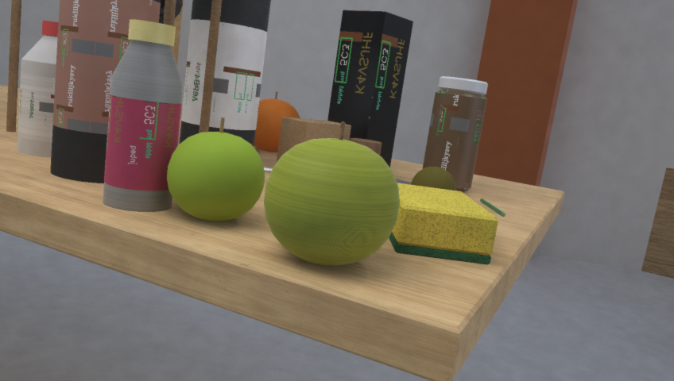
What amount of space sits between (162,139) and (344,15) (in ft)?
1.50

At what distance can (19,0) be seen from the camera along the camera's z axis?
2.098ft

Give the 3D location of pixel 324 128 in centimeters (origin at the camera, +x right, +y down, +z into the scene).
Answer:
(-1.5, -7.5, 69.2)

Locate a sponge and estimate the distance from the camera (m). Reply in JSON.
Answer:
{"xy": [443, 225], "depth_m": 0.376}

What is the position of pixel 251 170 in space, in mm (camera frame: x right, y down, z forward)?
(-56, -13, 376)

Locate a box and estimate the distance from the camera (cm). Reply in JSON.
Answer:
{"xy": [370, 75], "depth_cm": 75.3}

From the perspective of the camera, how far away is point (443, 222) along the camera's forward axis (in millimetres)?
375

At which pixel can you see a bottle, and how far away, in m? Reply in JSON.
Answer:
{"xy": [143, 121], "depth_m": 0.378}

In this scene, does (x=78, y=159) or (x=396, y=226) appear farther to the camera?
(x=78, y=159)

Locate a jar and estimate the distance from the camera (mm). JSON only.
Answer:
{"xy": [456, 128], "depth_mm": 669}

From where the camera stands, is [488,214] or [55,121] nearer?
[488,214]

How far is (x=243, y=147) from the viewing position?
0.38 m

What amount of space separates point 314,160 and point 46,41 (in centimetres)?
36.6

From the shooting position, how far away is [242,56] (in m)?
0.64

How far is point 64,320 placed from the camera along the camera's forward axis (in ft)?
5.20

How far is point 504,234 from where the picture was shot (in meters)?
0.49

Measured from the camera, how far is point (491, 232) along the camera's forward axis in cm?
37.7

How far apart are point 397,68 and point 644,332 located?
73.84 inches

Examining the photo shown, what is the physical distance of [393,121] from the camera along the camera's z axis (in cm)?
80.4

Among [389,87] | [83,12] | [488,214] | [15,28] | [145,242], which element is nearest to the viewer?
[145,242]

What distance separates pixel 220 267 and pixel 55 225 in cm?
13.3
